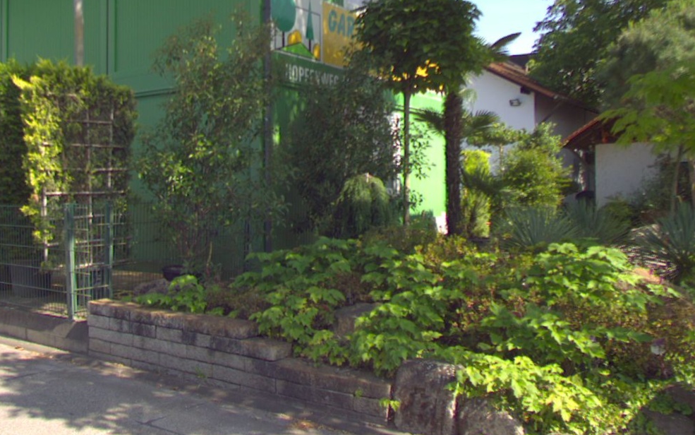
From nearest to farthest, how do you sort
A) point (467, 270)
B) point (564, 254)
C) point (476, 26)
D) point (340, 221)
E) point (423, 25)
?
point (467, 270), point (564, 254), point (340, 221), point (423, 25), point (476, 26)

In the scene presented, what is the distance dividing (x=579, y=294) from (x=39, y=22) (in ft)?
32.3

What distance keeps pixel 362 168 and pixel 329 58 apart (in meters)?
2.48

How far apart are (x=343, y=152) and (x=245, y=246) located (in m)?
2.07

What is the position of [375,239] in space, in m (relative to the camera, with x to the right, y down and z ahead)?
(0.25, 0.20, 7.08)

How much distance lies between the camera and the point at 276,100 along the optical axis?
727 cm

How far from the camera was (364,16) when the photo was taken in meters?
11.2

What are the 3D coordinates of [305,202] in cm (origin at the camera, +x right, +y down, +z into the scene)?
(-59, -20, 980)

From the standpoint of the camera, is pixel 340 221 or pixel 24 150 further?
pixel 340 221

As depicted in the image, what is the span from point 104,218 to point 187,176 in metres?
1.07

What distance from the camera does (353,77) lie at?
9.08 meters

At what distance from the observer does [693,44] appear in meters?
17.6

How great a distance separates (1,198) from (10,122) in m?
0.82

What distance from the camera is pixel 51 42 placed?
1109cm

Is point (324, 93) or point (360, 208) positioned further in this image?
point (324, 93)

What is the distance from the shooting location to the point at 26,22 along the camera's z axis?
11.4 m

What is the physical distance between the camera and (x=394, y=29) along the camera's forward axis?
925 cm

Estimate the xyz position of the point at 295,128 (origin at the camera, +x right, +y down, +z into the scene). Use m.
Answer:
(-0.70, -1.18, 9.57)

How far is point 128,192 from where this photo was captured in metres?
7.49

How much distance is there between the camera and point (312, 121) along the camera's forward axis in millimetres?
9609

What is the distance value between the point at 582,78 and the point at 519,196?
18316mm

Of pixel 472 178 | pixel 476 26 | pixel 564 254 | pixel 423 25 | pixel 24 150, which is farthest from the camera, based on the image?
pixel 472 178

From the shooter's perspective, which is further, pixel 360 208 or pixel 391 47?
pixel 391 47
